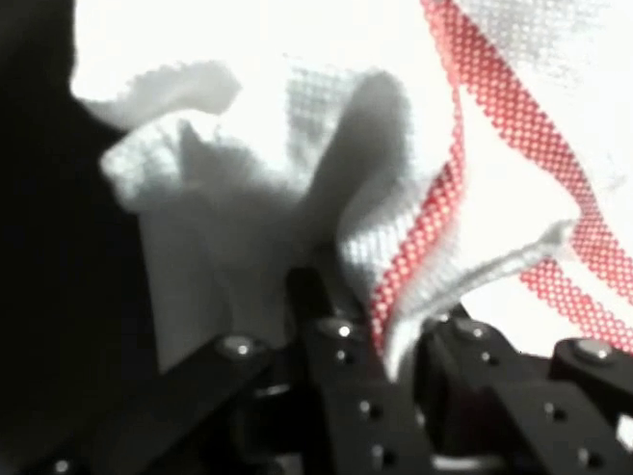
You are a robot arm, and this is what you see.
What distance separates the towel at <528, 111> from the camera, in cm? Roughly 16.5 centimetres.
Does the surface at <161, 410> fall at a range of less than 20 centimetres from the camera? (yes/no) Yes.
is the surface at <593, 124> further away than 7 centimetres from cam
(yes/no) Yes.
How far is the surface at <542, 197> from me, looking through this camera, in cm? Approximately 15.9 centimetres.
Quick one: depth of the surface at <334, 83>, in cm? About 14.3 centimetres from the camera.
